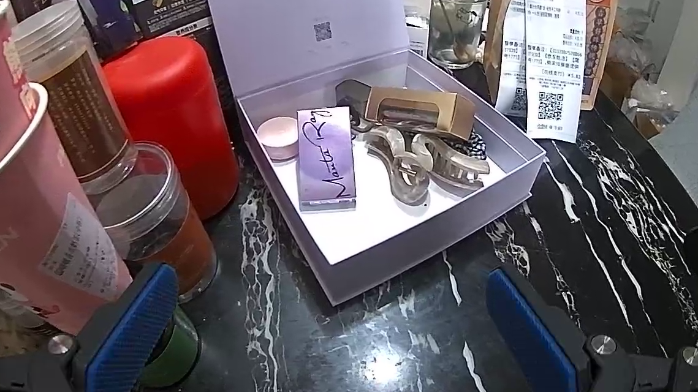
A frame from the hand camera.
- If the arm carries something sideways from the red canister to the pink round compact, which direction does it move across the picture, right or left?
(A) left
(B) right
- (B) right
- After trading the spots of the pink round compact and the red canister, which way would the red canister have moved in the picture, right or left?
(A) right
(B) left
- (A) right
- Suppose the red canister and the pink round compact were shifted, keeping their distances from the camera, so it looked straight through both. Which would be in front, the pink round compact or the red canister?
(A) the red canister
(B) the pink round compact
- (A) the red canister
